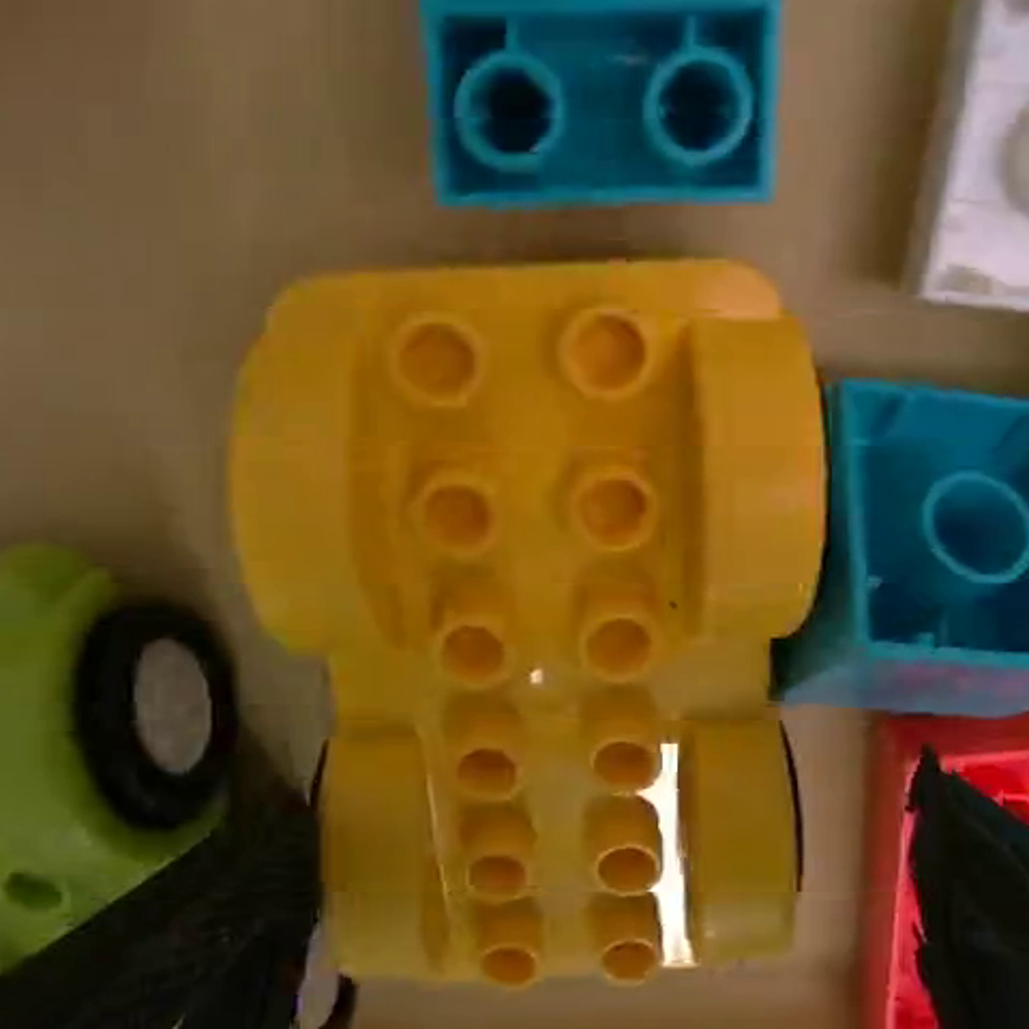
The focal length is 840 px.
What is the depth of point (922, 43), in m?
0.09
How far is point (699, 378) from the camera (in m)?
0.08
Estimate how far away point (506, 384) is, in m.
0.08
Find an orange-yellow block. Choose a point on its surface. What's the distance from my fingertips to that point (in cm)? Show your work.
Where the fingertips would meet: pixel (614, 826), depth ≈ 9.5 cm
Orange-yellow block: pixel (528, 491), depth ≈ 8.6 cm
Ahead = object depth - fingertip depth = 8.6 - 9.5 = -0.9 cm
Right of the fingertips ≈ -0.9 cm
Down from the fingertips ≈ -3.8 cm
Total distance = √(ahead² + right² + down²) = √((-0.9)² + (-0.9)² + (-3.8)²) = 4.0 cm
